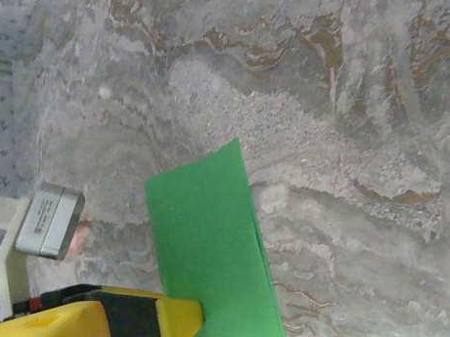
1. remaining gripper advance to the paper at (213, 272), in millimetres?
130 millimetres
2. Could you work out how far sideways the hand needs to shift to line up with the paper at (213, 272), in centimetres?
Left: 4.3 centimetres
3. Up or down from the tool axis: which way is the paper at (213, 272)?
Down
